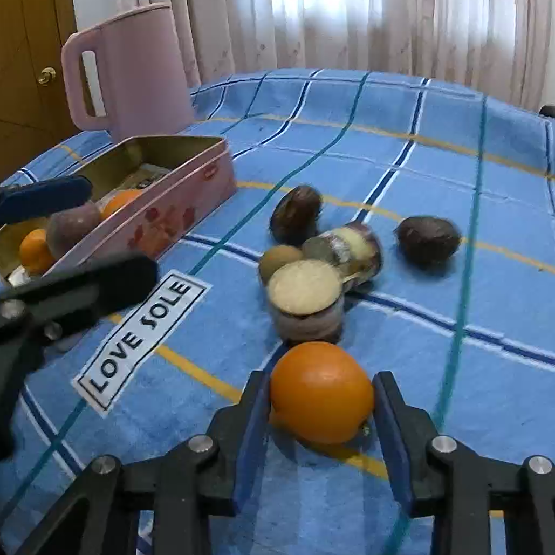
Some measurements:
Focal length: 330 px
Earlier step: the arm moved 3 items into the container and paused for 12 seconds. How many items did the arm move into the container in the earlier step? The arm moved 3 items into the container.
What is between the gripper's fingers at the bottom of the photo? A round orange fruit
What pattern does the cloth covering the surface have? Crossing stripes on blue
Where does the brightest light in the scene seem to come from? It comes through the pale curtains in the background.
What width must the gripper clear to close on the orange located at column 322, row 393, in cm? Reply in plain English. The orange located at column 322, row 393 is approximately 3.8 cm in width.
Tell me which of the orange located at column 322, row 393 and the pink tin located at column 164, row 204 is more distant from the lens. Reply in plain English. Between the orange located at column 322, row 393 and the pink tin located at column 164, row 204, the one lying at greater depth is the pink tin.
